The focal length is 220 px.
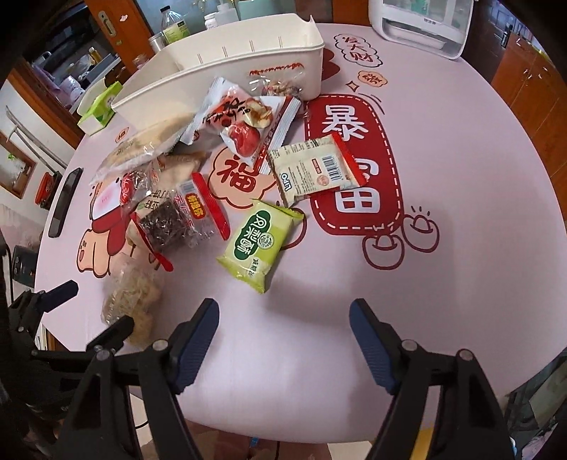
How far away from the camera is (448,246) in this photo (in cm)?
16.2

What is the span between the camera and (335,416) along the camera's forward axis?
134 millimetres

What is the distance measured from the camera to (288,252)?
0.182 meters

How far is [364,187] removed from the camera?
191 mm

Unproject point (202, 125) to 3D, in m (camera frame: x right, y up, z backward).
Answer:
(-0.082, 0.119, -0.182)

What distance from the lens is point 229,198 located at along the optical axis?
0.206 m

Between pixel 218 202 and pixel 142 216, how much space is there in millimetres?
91

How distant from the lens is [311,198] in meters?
0.194

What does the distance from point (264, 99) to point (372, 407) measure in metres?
0.313

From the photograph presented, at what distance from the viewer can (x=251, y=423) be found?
0.140 metres

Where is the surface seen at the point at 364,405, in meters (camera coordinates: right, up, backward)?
(0.067, -0.134, -0.134)

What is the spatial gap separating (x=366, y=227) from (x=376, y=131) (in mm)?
125

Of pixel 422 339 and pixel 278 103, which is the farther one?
pixel 278 103

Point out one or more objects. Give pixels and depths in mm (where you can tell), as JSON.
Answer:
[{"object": "white appliance", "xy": [421, 25]}, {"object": "green packet", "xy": [260, 243], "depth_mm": 170}, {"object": "white LIPO packet", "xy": [315, 170], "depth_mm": 186}, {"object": "cream bin", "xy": [226, 71], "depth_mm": 182}]

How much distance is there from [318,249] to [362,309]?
9.5 centimetres

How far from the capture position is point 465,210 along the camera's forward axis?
17.0 centimetres

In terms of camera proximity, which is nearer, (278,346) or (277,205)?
(278,346)

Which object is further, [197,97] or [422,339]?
[197,97]
